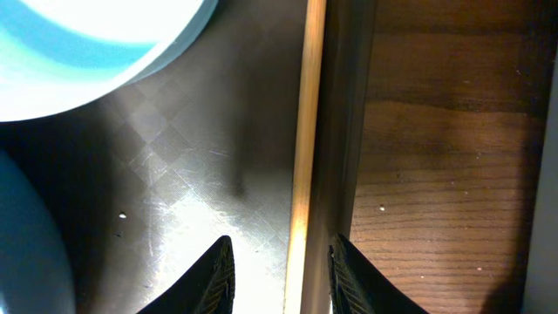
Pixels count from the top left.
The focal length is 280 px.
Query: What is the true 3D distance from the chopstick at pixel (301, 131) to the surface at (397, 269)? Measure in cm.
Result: 7.7 centimetres
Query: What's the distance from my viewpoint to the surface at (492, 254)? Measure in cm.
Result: 12.5 centimetres
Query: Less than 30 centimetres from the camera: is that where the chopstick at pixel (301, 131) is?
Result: yes
